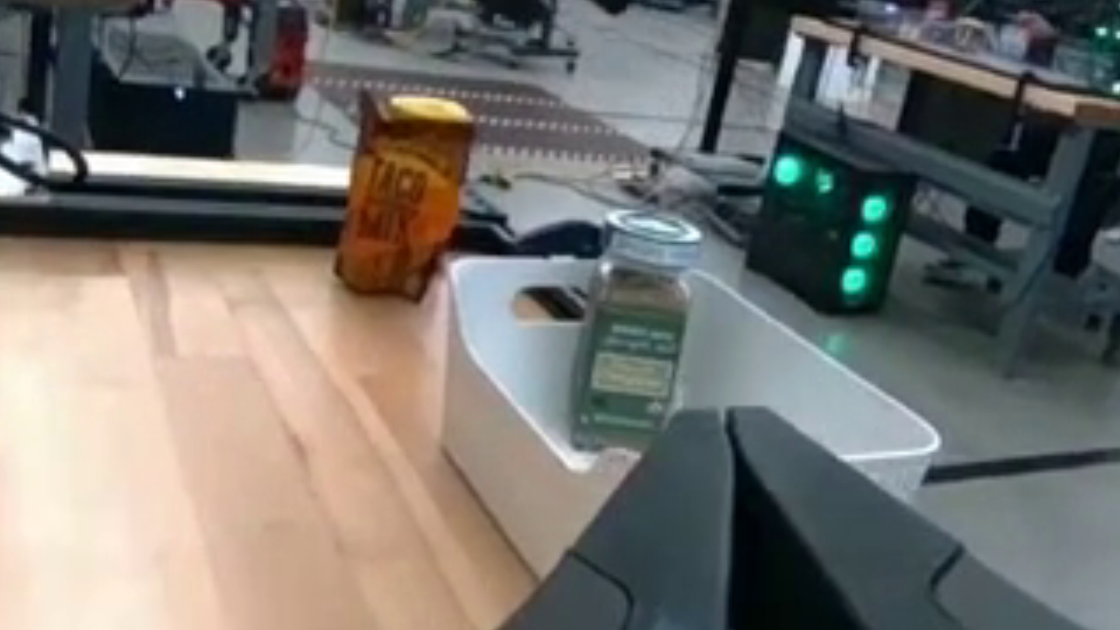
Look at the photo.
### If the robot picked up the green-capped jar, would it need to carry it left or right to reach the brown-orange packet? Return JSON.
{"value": "left"}

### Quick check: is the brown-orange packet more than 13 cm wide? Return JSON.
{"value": false}

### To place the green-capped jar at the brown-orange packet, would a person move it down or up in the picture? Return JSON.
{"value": "up"}

